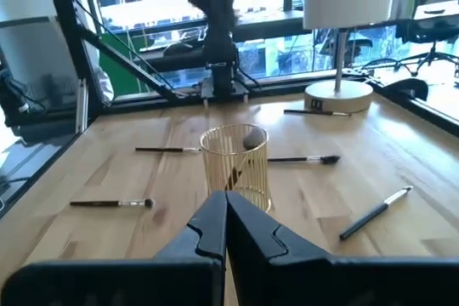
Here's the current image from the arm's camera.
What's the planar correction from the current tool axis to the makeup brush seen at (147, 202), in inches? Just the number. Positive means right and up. [-4, -6]
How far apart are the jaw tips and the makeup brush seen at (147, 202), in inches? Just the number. 12
